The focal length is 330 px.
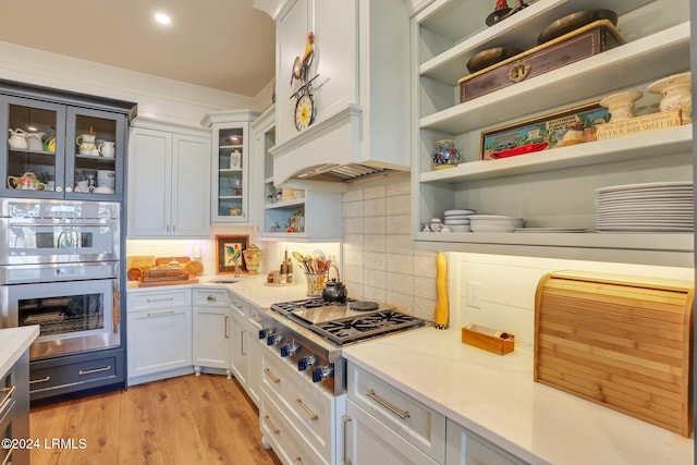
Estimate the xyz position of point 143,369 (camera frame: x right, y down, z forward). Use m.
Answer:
(-1.74, 1.16, 2.80)

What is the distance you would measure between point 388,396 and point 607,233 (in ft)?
2.72

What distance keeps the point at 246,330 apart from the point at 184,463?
0.84m

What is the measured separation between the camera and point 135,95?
3172 millimetres

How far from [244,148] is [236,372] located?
2.02 metres

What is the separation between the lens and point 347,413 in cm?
133

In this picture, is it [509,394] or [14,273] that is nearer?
[509,394]

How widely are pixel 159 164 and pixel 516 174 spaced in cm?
299

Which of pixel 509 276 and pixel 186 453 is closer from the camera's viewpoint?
pixel 509 276

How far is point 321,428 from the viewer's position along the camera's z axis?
55.6 inches

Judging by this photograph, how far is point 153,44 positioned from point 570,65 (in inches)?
118

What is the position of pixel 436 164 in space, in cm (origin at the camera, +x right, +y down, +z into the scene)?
(39, -30, 146)

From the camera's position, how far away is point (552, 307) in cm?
103

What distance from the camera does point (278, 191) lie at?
9.78 feet

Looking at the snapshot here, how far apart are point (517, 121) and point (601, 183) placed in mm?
394

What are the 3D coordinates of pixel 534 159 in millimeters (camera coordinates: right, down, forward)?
(590, -232, 1053)

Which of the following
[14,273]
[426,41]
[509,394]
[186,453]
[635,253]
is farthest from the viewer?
[14,273]

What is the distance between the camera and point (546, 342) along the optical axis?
3.43 ft

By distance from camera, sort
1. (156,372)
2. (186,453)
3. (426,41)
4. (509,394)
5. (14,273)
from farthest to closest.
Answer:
(156,372) → (14,273) → (186,453) → (426,41) → (509,394)

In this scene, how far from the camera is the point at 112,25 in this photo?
2.46 metres

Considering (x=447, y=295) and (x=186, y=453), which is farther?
(x=186, y=453)

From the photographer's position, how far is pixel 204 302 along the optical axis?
2.95 metres

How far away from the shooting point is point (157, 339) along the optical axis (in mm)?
2855
